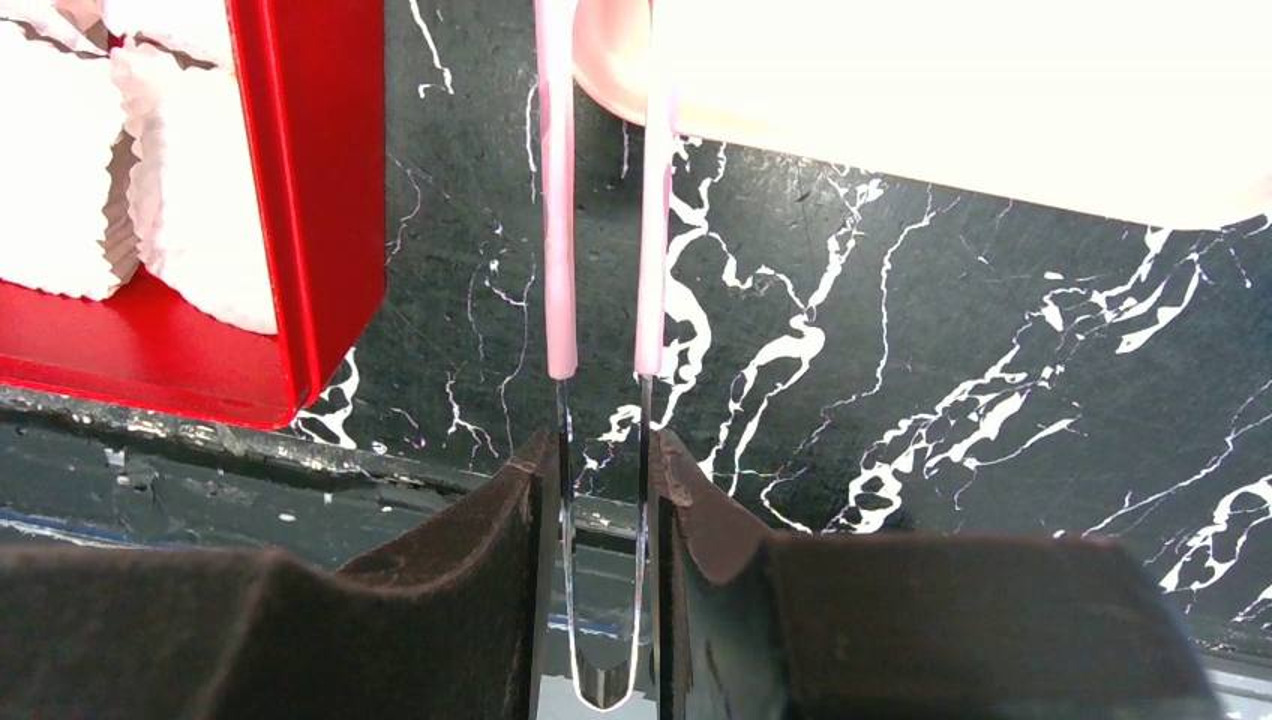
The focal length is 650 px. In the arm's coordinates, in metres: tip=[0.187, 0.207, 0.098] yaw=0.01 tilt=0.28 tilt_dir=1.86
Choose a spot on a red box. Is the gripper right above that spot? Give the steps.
Red box: at (134, 351)
Where the gripper would land: (629, 274)
Offset right in the image ≈ -0.147 m
Offset up in the image ≈ -0.009 m
Image right, in the arm's axes = (cos(yaw), sin(yaw)) = (cos(0.01), sin(0.01)) = (1.000, 0.010)
Image up, in the arm's axes = (-sin(yaw), cos(yaw)) = (-0.010, 1.000)
Move = offset right × image right + offset up × image up = -0.147 × (1.000, 0.010) + (-0.009) × (-0.010, 1.000) = (-0.147, -0.010) m
Target = tip + move = (0.187, 0.207) + (-0.147, -0.010) = (0.040, 0.197) m
Length of the move = √((-0.147)² + (-0.010)²) = 0.147 m
Lined up (within 0.02 m)? 0.147 ≥ 0.02, so no
